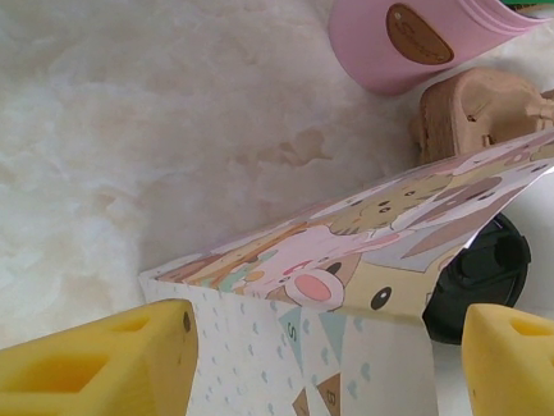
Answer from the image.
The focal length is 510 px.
Along the camera's viewing axis, the black lid at (x=479, y=273) is 27.8 cm out.
To grasp the black lid at (x=479, y=273), the jaws have to slide right.
